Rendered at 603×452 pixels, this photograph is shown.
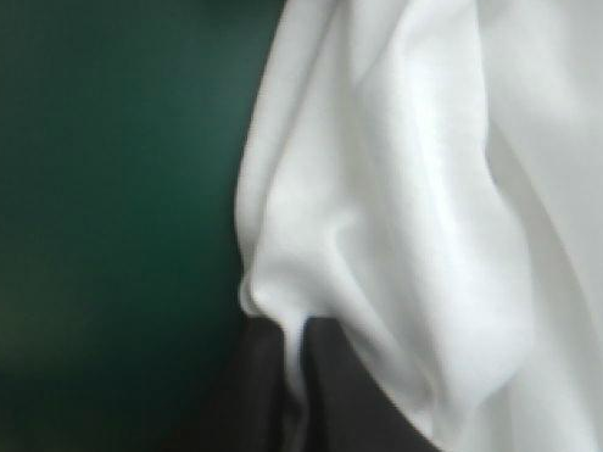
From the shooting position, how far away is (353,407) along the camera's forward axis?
3.34 inches

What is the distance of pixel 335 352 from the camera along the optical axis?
10.1 cm

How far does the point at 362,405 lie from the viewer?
0.280ft

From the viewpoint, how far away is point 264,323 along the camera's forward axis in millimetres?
113

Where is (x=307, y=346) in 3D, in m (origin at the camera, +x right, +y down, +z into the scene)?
(0.001, 0.021, 0.106)

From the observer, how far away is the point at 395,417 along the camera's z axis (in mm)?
83

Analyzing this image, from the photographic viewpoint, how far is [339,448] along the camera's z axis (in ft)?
0.246

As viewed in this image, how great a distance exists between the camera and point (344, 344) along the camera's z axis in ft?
0.344

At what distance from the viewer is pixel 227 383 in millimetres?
91

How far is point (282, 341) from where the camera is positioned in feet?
0.349
